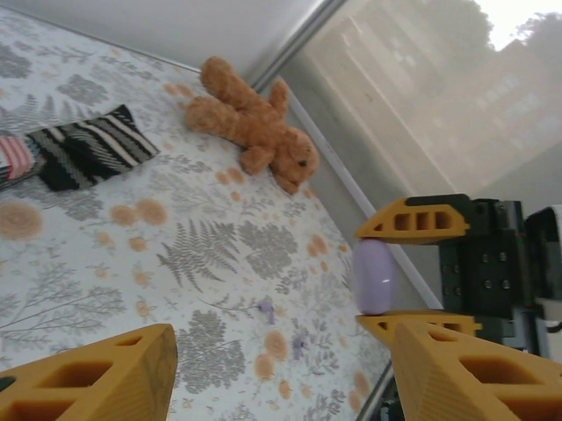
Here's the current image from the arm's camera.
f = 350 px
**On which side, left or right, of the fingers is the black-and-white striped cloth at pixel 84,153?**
Confirmed: left.

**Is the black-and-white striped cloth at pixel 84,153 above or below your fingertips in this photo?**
In the photo, the black-and-white striped cloth at pixel 84,153 is above the fingertips.

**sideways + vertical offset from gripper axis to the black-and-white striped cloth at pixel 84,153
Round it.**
It's 0.22 m left and 0.04 m down in the gripper's frame.

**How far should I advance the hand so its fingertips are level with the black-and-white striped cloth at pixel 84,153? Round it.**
Around 0.31 m to go.

